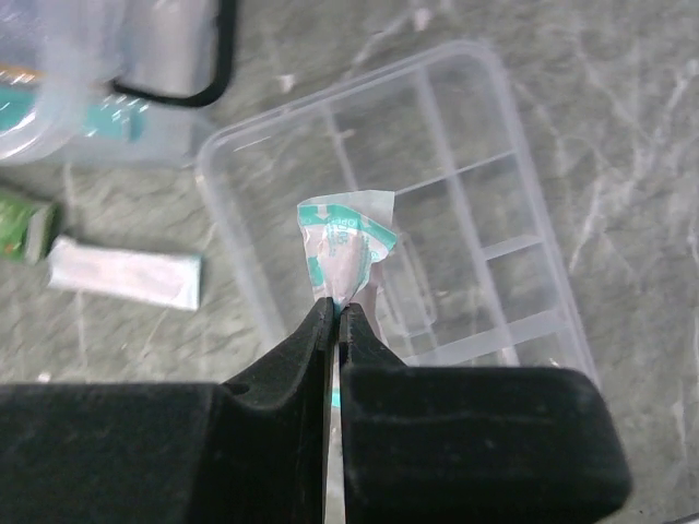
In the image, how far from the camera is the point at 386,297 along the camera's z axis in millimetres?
240

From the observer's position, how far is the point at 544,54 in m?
0.221

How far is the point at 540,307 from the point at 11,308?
0.308m

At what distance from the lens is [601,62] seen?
0.221 m

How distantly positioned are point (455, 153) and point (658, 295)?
0.136 meters

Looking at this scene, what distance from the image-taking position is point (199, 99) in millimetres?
158

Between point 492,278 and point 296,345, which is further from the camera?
point 492,278

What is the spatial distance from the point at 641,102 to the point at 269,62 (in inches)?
7.77

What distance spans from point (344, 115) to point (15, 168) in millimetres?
190

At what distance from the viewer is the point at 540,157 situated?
0.228 metres

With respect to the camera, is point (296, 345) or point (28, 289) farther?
point (28, 289)

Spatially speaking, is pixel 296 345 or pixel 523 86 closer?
pixel 296 345

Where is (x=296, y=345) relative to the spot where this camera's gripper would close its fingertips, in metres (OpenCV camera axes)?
(-0.011, 0.003, -0.049)

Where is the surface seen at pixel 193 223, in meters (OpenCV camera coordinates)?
(-0.092, -0.020, 0.241)

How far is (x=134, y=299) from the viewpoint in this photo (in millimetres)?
247

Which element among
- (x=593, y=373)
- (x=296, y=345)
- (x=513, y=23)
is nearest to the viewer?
(x=296, y=345)

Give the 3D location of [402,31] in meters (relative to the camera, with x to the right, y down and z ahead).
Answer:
(0.023, -0.119, 0.224)

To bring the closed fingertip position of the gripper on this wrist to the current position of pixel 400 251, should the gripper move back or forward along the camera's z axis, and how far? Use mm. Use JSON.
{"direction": "forward", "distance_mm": 88}

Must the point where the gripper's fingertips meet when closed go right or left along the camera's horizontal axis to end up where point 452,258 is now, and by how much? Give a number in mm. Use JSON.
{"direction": "right", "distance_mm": 55}

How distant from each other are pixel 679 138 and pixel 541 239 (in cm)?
8.8

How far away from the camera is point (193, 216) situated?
24.1cm

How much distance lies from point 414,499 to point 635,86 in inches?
10.28

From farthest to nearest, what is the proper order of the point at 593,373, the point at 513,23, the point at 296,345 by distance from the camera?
the point at 593,373 → the point at 513,23 → the point at 296,345

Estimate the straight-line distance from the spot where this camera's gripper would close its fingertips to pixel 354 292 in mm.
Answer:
6

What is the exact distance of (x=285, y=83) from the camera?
22.9 cm

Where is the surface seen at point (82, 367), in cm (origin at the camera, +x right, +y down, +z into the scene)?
(-16.5, 6.5, 25.5)

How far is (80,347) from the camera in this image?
254 millimetres
